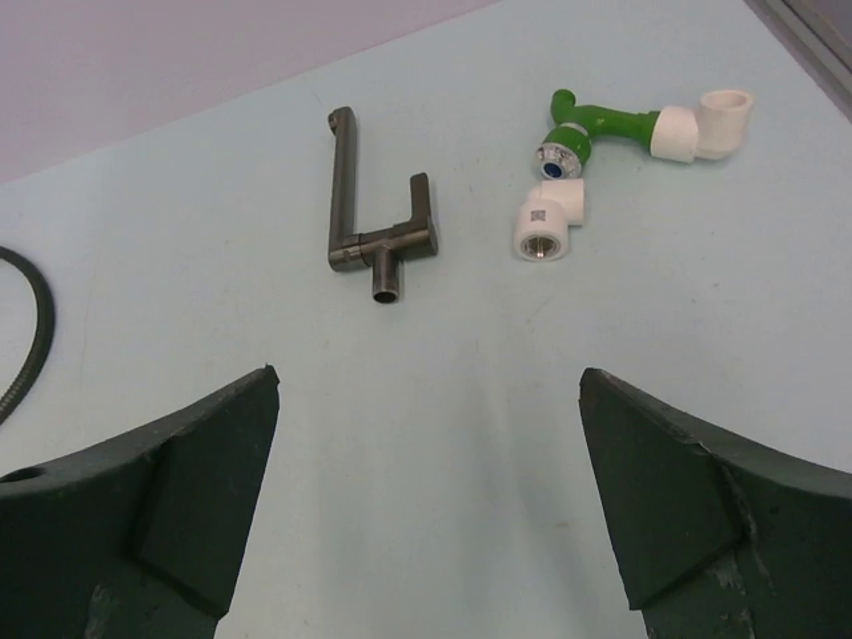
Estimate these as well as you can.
The breadth of the white elbow fitting @ (554, 207) is about 49 millimeters.
The camera is separated from the white elbow fitting @ (554, 207) by 362 millimeters.
Going straight from the green faucet @ (563, 153) to the white elbow fitting @ (554, 207) covers 55 millimeters.
The camera is separated from the green faucet @ (563, 153) by 389 millimeters.
